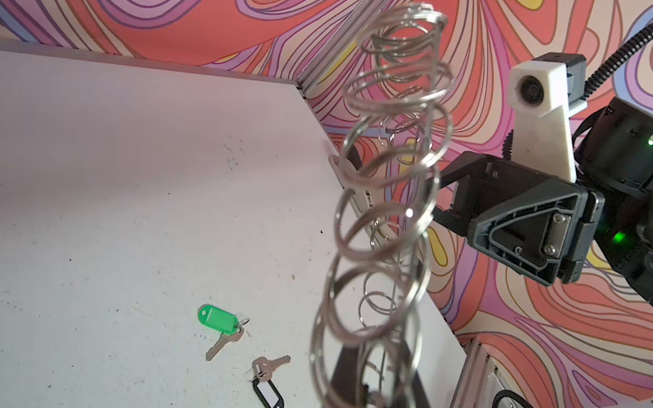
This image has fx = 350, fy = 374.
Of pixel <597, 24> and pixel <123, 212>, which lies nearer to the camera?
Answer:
pixel <123, 212>
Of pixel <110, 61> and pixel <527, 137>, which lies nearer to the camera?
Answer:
pixel <527, 137>
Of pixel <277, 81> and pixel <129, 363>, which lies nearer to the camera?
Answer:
pixel <129, 363>
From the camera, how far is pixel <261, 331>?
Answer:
47.6 cm
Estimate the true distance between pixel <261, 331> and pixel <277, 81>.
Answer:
57.6 cm
